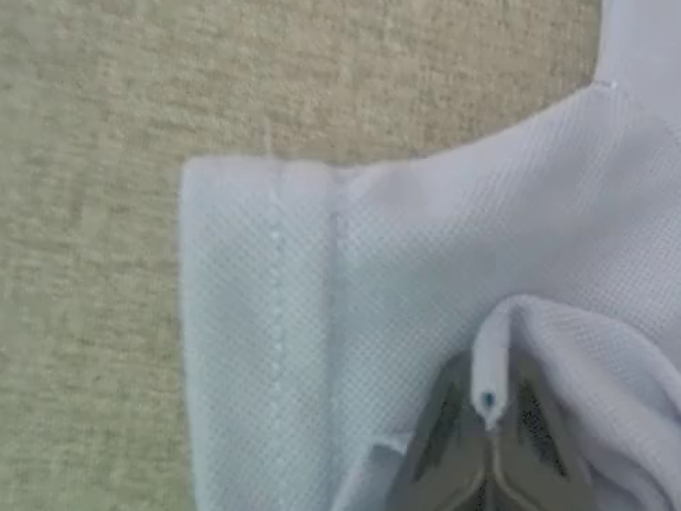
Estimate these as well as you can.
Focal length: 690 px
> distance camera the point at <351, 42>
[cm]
approx. 11.3 centimetres
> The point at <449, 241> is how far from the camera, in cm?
approx. 9.3 centimetres
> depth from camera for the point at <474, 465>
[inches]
approx. 2.9 inches
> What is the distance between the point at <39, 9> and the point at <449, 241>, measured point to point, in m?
approx. 0.068 metres
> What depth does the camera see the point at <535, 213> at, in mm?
approx. 99 millimetres
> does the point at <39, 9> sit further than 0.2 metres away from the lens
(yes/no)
no
